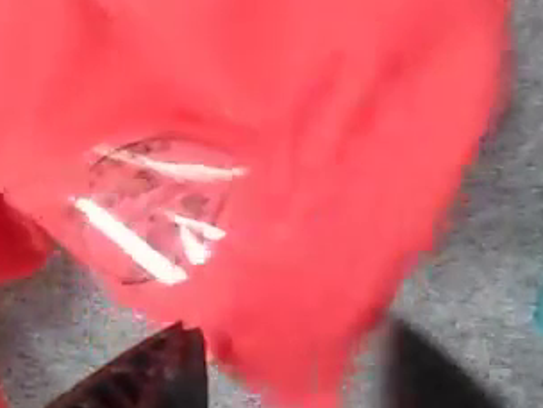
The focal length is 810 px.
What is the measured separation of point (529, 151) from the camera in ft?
0.555

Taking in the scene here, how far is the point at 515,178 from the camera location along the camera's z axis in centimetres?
17.3

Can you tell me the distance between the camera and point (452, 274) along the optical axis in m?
0.187

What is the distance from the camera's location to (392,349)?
0.400ft

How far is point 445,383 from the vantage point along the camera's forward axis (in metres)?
0.113

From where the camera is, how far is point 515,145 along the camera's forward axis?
0.555 feet

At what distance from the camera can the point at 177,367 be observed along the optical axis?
0.120 metres

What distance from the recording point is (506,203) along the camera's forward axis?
0.176 meters

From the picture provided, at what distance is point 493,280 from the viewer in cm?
18.6
